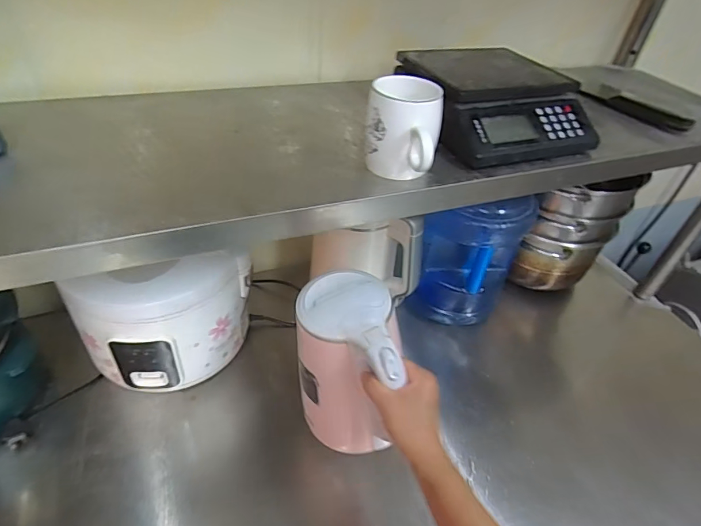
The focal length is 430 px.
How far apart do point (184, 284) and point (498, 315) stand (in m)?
0.788

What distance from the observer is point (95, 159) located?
1.568 ft

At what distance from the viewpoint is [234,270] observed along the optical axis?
2.065 ft

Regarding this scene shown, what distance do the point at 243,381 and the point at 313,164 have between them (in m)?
0.442

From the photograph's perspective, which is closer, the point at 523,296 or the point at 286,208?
the point at 286,208

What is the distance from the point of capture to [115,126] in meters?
0.523

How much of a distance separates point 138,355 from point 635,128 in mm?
830

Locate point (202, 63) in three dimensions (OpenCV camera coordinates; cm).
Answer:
(-23.0, -31.1, 67.2)

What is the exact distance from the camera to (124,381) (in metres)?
0.650

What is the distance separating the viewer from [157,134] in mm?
523

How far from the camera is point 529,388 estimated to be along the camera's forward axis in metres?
1.040

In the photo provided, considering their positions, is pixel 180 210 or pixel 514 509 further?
pixel 514 509

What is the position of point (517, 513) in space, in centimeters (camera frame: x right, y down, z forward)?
(24.4, 36.5, 63.1)

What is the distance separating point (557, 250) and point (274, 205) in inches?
25.46

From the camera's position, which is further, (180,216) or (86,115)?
(86,115)

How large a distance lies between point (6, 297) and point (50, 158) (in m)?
0.244

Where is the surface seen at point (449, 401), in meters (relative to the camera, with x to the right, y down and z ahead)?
(0.190, 0.268, 0.832)

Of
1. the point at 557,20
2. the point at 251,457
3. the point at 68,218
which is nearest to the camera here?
the point at 68,218

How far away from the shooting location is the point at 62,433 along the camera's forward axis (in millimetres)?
673

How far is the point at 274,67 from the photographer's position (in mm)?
704

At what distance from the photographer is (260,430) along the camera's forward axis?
769 millimetres

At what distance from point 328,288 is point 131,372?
334 mm

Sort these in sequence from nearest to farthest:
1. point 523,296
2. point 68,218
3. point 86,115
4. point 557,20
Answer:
point 68,218
point 86,115
point 557,20
point 523,296
